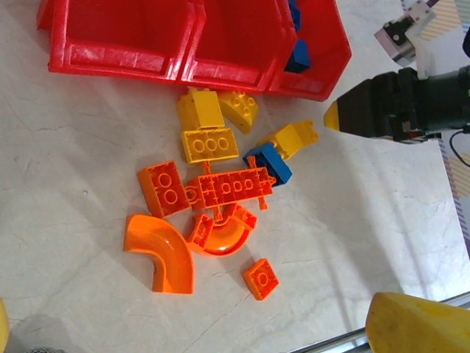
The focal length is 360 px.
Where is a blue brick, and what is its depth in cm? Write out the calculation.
Pixel: (266, 154)
Edge pixels: (254, 148), (281, 184)
Size in pixels = sqrt((281 - 254)^2 + (184 - 148)^2) = 45 px
Actual size: about 5.0 cm
Distance = focal length * actual size / size in pixels = 360 * 5.0 / 45 = 40.0 cm
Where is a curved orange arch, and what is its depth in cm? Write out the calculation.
Pixel: (150, 235)
Edge pixels: (134, 215), (189, 293)
Size in pixels = sqrt((189 - 134)^2 + (293 - 215)^2) = 95 px
Actual size: about 8.6 cm
Distance = focal length * actual size / size in pixels = 360 * 8.6 / 95 = 32.6 cm
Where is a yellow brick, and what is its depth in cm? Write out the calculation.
Pixel: (199, 108)
Edge pixels: (178, 111), (219, 107)
Size in pixels = sqrt((219 - 178)^2 + (111 - 107)^2) = 41 px
Actual size: about 4.3 cm
Distance = focal length * actual size / size in pixels = 360 * 4.3 / 41 = 37.8 cm
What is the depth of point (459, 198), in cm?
74.5
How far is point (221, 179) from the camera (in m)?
0.368
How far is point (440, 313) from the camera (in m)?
0.076
